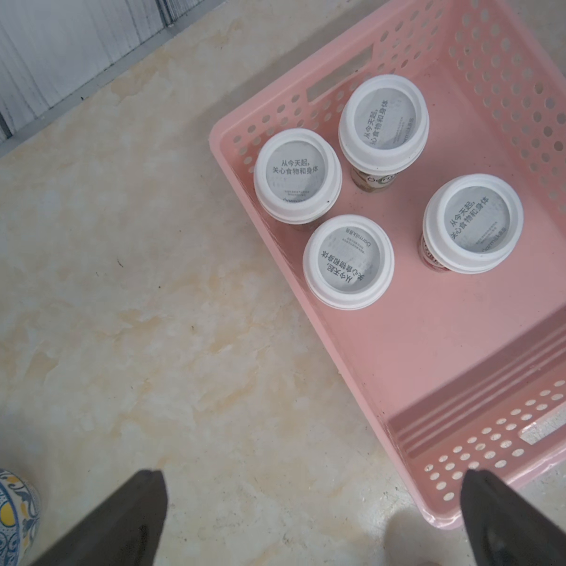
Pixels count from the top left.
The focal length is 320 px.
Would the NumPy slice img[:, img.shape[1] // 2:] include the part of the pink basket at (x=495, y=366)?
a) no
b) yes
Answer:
b)
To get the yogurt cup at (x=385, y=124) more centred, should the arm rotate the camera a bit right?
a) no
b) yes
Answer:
b)
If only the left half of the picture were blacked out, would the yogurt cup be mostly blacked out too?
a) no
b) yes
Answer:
a)
